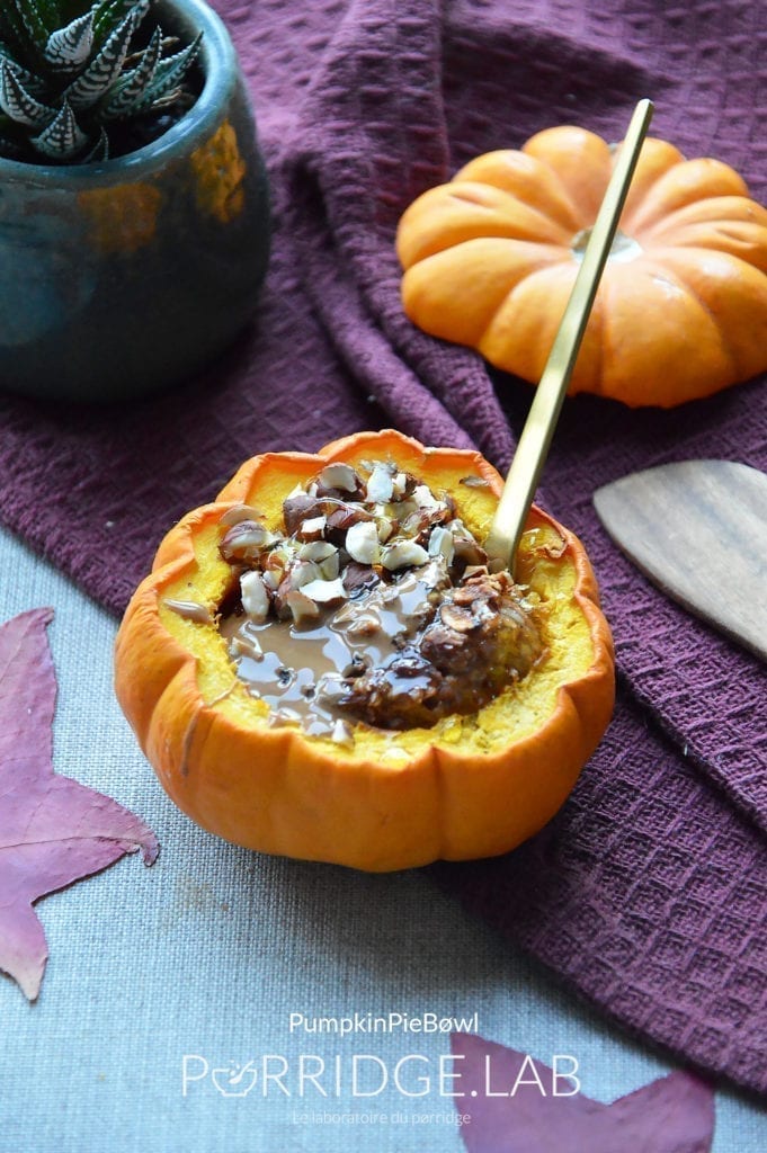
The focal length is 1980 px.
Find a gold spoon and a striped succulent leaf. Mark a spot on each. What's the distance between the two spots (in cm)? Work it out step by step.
Gold spoon: pixel (564, 356), depth: about 55.4 cm
Striped succulent leaf: pixel (103, 66), depth: about 54.6 cm
Offset in the image plane: about 15.0 cm
Depth offset = 55.4 - 54.6 = 0.8 cm
Straight-line distance = sqrt(offset in the image plane^2 + depth offset^2) = sqrt(15.0^2 + 0.8^2) = 15.0 cm
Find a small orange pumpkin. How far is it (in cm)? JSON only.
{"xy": [375, 767], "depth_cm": 47.1}
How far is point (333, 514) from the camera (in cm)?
51.5
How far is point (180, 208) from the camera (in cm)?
57.6
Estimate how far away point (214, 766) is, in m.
0.481
